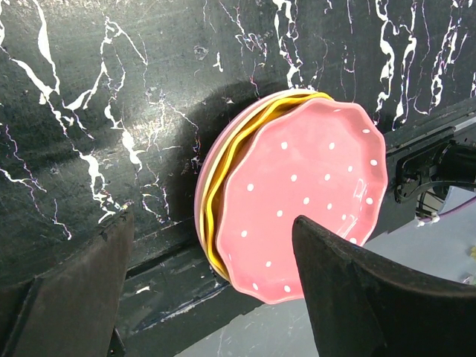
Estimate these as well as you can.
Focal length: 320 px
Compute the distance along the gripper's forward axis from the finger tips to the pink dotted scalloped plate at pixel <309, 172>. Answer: 11.3 centimetres.
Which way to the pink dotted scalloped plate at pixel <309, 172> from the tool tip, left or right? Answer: Right.
